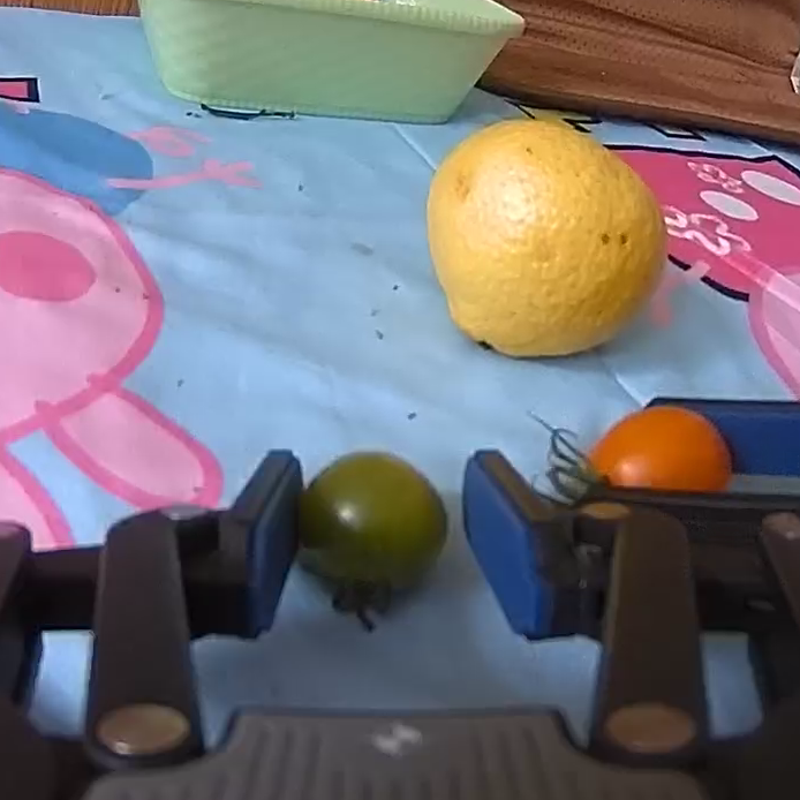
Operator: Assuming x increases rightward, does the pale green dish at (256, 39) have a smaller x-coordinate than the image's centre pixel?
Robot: yes
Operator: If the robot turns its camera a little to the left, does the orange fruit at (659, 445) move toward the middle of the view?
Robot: no
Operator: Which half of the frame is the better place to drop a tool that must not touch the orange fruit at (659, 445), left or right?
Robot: left
